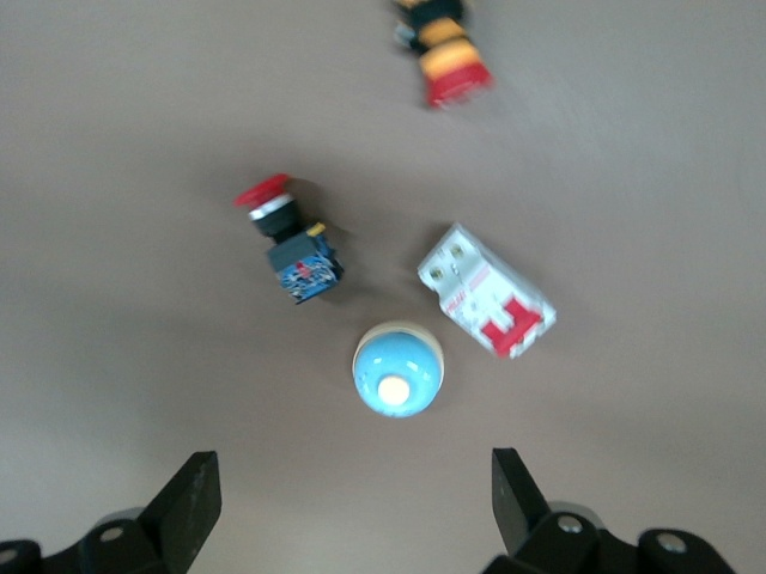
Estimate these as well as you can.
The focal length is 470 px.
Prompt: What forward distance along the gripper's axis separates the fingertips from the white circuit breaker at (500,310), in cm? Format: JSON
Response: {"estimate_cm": 8.7}

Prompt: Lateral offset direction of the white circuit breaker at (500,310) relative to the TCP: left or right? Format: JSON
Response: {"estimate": "right"}

